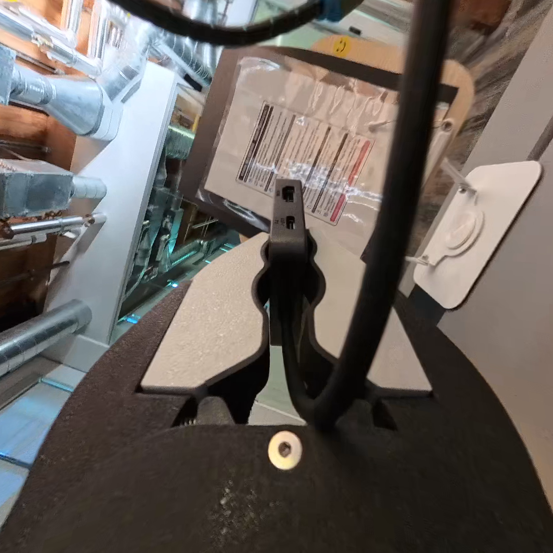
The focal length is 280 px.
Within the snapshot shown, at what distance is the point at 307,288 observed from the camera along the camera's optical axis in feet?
0.354

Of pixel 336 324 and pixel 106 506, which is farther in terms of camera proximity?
pixel 336 324

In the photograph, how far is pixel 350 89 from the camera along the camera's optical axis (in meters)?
0.354

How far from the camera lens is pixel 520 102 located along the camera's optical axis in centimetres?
40.4

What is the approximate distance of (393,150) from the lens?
44 mm

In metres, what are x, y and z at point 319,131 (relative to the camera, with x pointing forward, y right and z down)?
(0.380, 0.062, -0.209)

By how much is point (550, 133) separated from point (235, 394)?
493 mm

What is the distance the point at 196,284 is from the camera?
0.311ft

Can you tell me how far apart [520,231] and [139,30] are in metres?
2.971

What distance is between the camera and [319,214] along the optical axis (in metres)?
0.403

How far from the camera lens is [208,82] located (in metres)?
3.032

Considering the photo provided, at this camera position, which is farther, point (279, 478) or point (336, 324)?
point (336, 324)

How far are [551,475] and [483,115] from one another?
2.379 m

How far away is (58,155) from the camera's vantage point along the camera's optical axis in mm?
2744

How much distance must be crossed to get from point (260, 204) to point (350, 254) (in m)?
0.350

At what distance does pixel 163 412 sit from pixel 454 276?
46.1 centimetres

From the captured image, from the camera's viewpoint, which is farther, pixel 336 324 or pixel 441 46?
pixel 336 324

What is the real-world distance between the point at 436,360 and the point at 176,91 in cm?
314.5

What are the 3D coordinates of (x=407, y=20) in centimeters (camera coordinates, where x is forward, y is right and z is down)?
(338.4, 175.2, -344.2)

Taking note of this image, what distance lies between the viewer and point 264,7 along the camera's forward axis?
3.318 metres

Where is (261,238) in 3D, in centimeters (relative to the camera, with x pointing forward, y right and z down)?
(11.8, -0.6, -1.7)
